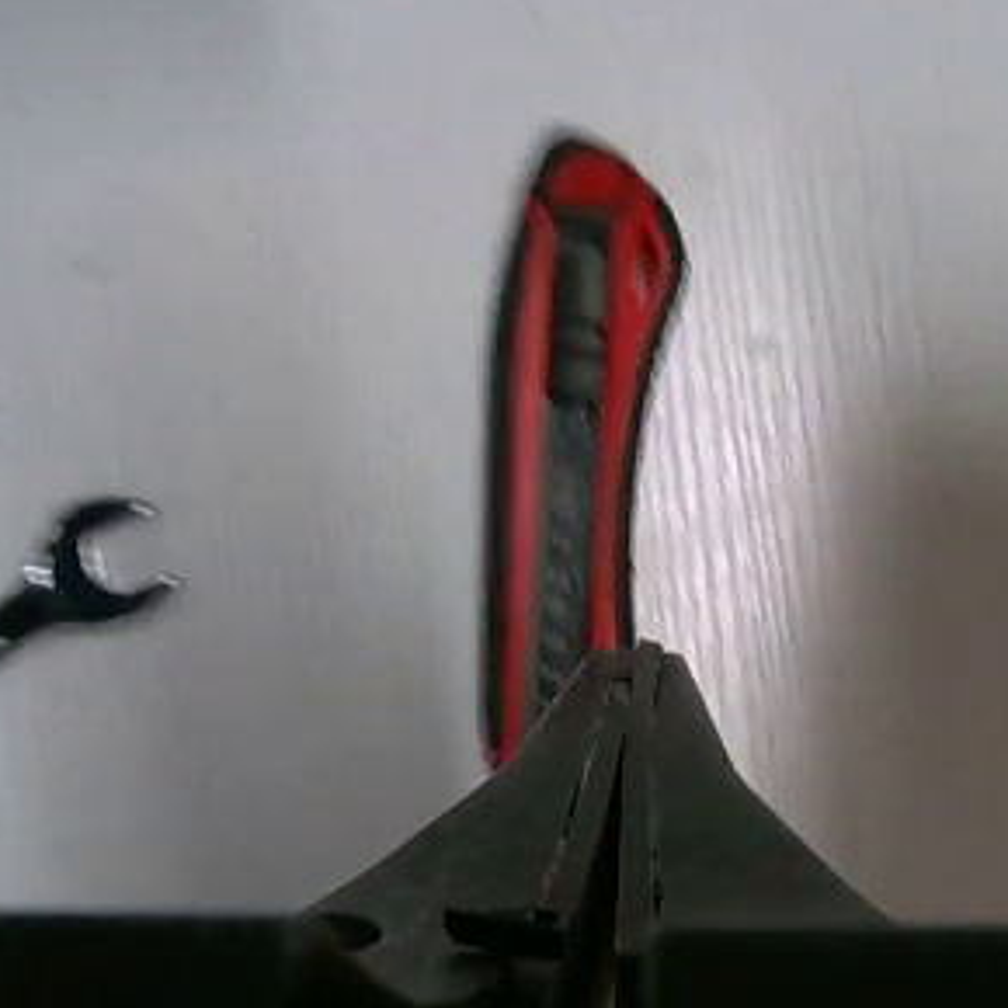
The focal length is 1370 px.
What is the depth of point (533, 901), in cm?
8.1
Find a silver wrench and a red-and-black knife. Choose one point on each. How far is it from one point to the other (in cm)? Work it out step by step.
Silver wrench: at (60, 589), depth ≈ 29.5 cm
Red-and-black knife: at (596, 265), depth ≈ 29.5 cm
Gap in the image plane ≈ 13.6 cm
Depth gap = 29.5 − 29.5 = 0.0 cm
Total distance = √(gap in the image plane² + depth gap²) = √(13.6² + 0.0²) = 13.6 cm
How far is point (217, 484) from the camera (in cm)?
30.1
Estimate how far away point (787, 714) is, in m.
0.313
